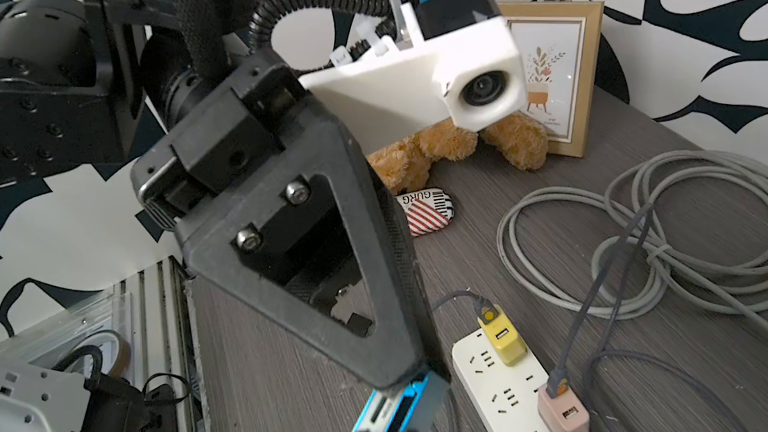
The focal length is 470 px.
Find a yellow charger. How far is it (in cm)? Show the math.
Pixel: (501, 334)
Edge pixels: (484, 307), (518, 360)
Span in the image = √((518 − 484)² + (360 − 307)²) = 63 px
True span ≈ 5.9 cm
Depth = focal length × true span / span in the image = 470 × 5.9 / 63 = 44.0 cm
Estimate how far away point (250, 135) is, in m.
0.150
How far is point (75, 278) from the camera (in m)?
0.685
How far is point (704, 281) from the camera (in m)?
0.486
